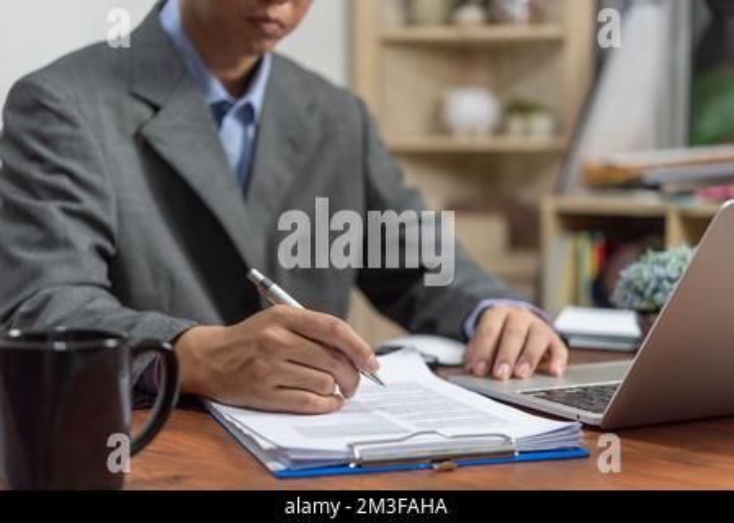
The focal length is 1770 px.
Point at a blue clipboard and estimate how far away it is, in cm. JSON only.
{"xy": [402, 464], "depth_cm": 127.8}
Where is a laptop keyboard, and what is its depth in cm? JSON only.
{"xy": [579, 396], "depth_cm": 150.0}
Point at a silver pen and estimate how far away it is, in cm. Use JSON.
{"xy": [290, 301], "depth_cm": 145.4}
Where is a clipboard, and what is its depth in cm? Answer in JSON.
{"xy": [412, 461], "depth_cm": 128.4}
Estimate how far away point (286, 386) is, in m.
1.40
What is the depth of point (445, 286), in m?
1.93
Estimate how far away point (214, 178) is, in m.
1.83
